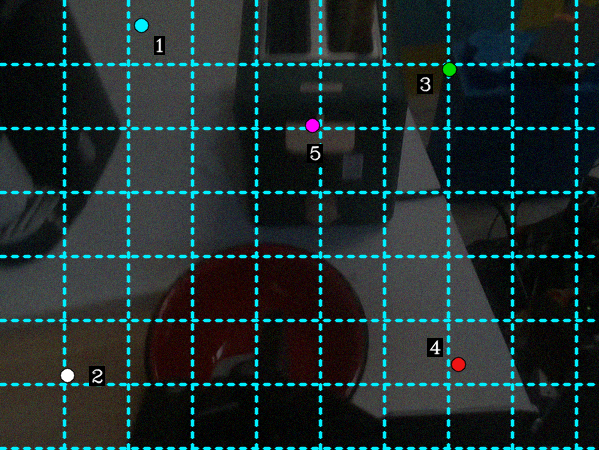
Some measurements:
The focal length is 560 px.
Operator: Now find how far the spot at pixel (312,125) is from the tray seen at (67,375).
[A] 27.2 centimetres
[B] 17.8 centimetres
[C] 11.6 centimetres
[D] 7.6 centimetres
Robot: A
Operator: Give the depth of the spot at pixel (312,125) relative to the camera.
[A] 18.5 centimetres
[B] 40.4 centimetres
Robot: B
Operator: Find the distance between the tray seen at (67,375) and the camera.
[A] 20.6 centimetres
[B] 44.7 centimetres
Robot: B
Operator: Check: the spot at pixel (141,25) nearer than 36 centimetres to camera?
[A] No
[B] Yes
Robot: A
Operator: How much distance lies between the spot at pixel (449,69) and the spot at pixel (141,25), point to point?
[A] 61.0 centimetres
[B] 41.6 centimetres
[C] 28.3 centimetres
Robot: A
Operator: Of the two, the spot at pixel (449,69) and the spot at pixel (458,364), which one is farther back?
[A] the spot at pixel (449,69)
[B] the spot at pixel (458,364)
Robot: A
